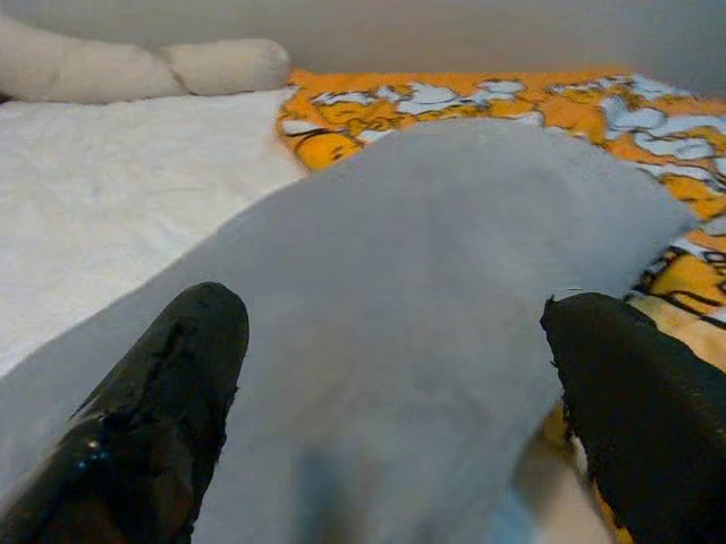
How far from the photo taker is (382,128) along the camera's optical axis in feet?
2.59

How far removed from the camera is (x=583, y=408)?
0.09m

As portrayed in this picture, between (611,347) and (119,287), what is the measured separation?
1.545 feet

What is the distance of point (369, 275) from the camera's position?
20.5 centimetres

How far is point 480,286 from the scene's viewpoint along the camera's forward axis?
0.20m

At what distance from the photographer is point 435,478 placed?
165 millimetres

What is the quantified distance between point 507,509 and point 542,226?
0.16 m

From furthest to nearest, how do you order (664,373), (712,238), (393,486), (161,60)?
(161,60)
(712,238)
(393,486)
(664,373)

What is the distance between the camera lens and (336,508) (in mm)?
153

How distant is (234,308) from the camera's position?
9.7 centimetres

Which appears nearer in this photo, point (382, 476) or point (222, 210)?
point (382, 476)

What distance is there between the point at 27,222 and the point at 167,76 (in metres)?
0.62

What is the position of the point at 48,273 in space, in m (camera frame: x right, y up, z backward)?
(-0.329, -0.003, -0.482)

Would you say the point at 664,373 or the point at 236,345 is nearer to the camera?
the point at 664,373

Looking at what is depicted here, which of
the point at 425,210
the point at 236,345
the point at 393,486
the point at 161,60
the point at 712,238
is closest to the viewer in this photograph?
the point at 236,345

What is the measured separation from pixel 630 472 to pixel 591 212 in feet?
0.71

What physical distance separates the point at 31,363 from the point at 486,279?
8.91 inches

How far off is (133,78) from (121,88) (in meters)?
0.04

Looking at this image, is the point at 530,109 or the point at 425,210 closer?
the point at 425,210

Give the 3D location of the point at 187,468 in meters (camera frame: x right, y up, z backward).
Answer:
(-0.025, -0.029, -0.066)

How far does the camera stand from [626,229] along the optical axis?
267 mm

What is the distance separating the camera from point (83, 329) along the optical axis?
0.24 meters

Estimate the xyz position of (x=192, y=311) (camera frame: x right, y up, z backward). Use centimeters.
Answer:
(-3.1, -0.7, -8.4)
